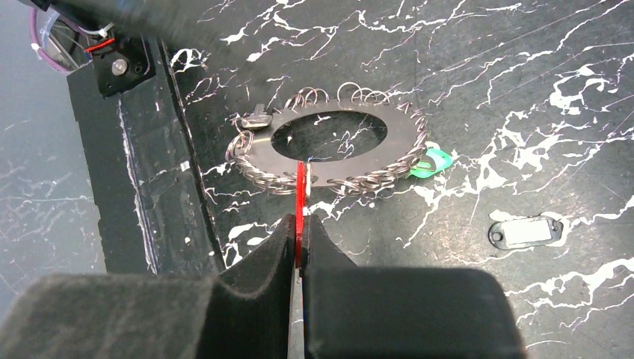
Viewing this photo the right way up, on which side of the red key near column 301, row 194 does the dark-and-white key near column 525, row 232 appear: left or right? right
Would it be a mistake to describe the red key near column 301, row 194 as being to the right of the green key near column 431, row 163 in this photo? yes
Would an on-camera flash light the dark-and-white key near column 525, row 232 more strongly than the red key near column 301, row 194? no
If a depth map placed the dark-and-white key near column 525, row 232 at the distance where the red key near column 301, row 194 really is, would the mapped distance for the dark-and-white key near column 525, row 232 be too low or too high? too low
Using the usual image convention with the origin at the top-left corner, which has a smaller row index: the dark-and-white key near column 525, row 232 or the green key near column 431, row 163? the green key
